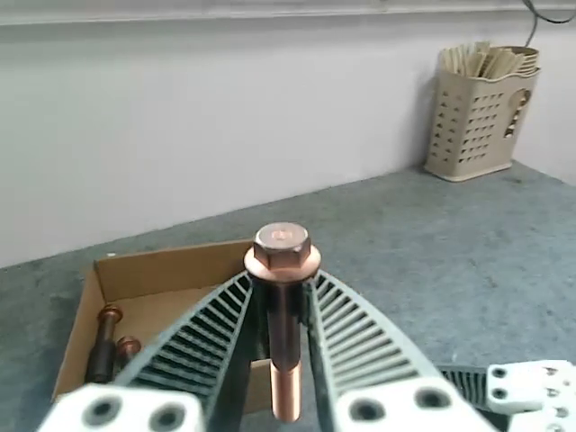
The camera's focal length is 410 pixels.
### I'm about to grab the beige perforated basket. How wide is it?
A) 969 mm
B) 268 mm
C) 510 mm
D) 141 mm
D)

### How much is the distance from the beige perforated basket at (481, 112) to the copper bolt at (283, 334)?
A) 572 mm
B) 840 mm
A)

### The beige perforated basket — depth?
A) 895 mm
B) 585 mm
B)

